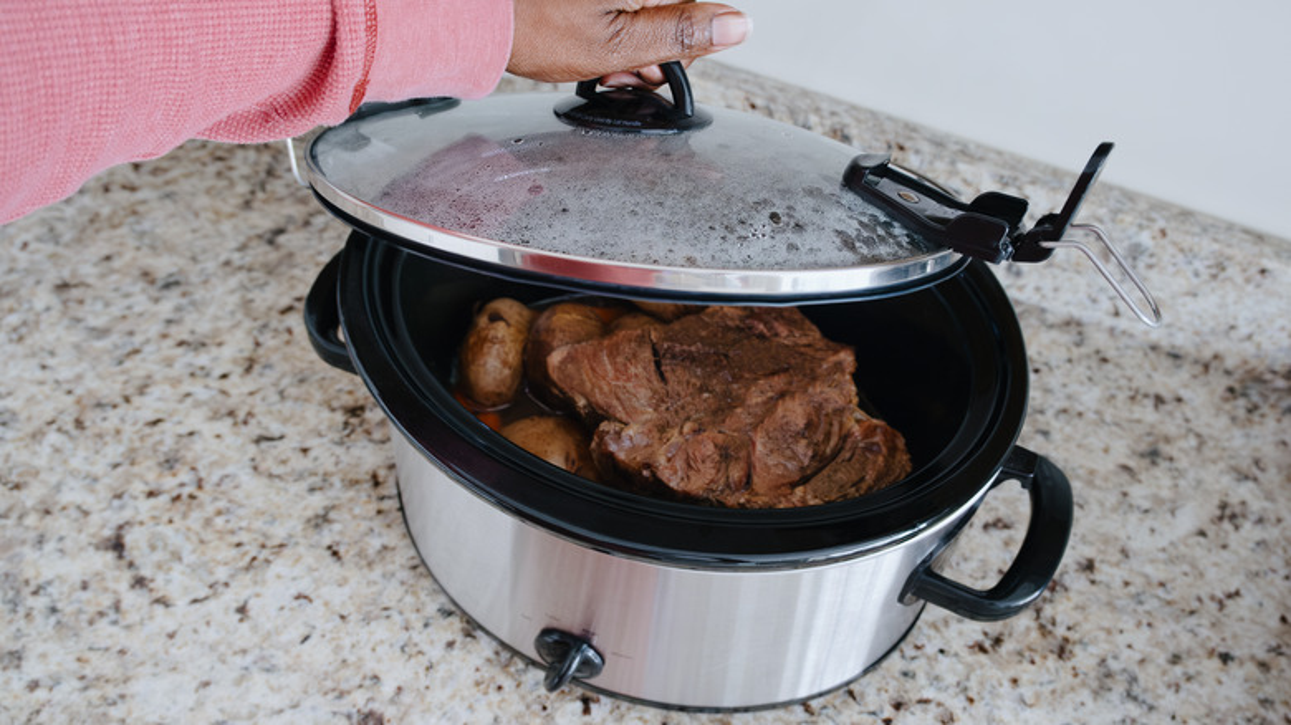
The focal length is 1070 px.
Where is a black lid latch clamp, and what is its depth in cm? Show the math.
Position in the image: (995, 222)
Edge pixels: (843, 176), (1151, 295)
Size in pixels = √((1151 − 843)² + (295 − 176)²) = 330 px
Physical size ≈ 15.2 cm
Depth = focal length × physical size / size in pixels = 1070 × 15.2 / 330 = 49.3 cm
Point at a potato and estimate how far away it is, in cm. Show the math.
Position in the image: (495, 353)
Edge pixels: (482, 404), (508, 298)
Size in pixels = √((508 − 482)² + (404 − 298)²) = 109 px
Physical size ≈ 6.7 cm
Depth = focal length × physical size / size in pixels = 1070 × 6.7 / 109 = 65.8 cm
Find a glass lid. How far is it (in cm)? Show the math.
Position in the image: (624, 199)
Edge pixels: (311, 154), (962, 259)
Size in pixels = √((962 − 311)² + (259 − 154)²) = 659 px
Physical size ≈ 30.3 cm
Depth = focal length × physical size / size in pixels = 1070 × 30.3 / 659 = 49.2 cm
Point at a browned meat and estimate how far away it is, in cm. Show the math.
Position in the image: (732, 409)
Edge pixels: (547, 366), (904, 446)
Size in pixels = √((904 − 547)² + (446 − 366)²) = 366 px
Physical size ≈ 20.5 cm
Depth = focal length × physical size / size in pixels = 1070 × 20.5 / 366 = 59.9 cm
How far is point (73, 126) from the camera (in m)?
0.400
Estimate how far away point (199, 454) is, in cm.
68.5
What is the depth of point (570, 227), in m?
0.470
